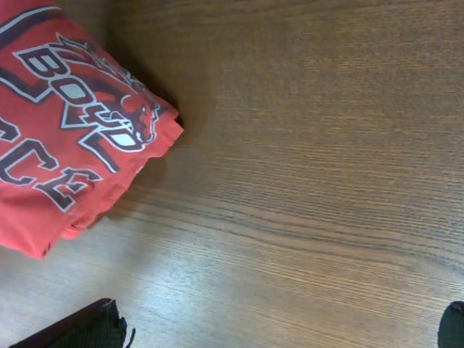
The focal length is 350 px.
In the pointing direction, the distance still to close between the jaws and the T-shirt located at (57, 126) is 16.8 cm.
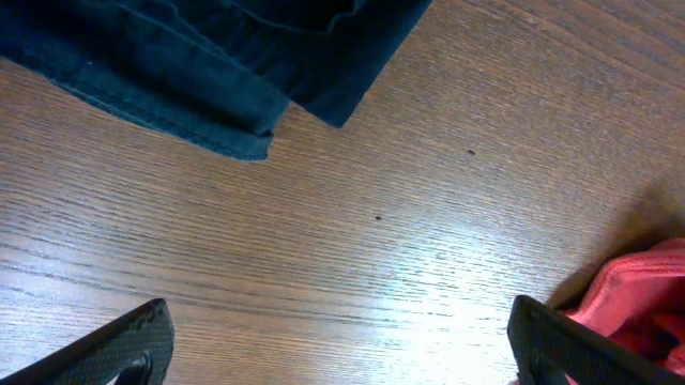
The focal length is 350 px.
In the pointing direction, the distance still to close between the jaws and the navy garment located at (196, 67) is 3.5 cm.
